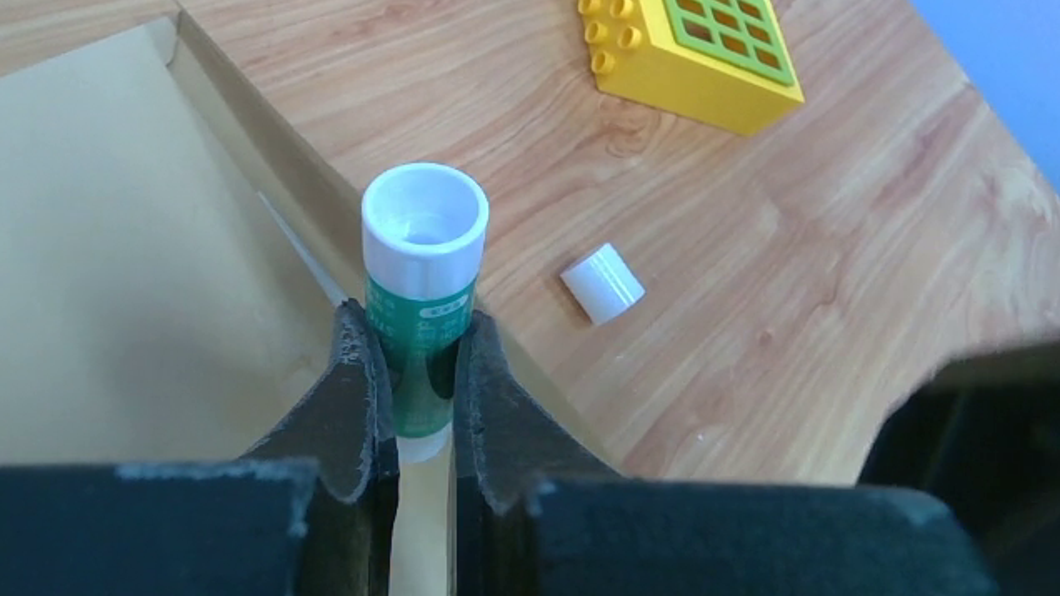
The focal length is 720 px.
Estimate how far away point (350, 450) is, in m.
0.079
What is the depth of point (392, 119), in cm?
23.9
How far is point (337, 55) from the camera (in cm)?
23.8
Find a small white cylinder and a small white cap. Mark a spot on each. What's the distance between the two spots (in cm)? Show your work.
Small white cylinder: at (425, 203), depth ~ 11.4 cm
Small white cap: at (602, 282), depth ~ 23.3 cm
Gap across the image ~ 5.8 cm
Depth gap = 23.3 - 11.4 = 11.9 cm
Straight-line distance = sqrt(gap across the image**2 + depth gap**2) = sqrt(5.8**2 + 11.9**2) = 13.2 cm
